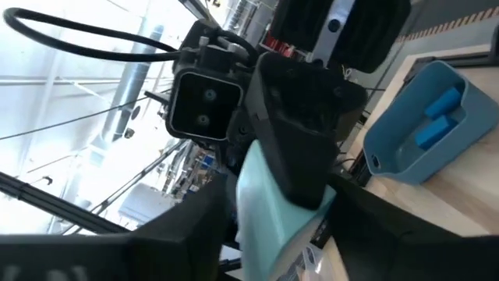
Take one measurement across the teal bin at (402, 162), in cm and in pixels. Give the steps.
Physical span ≈ 14.9 cm
Edges: (394, 101), (455, 157)
Span in the image = √((455 − 394)² + (157 − 101)²) = 83 px
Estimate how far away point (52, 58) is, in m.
2.57
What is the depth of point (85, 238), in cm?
3.5
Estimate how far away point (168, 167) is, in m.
4.69
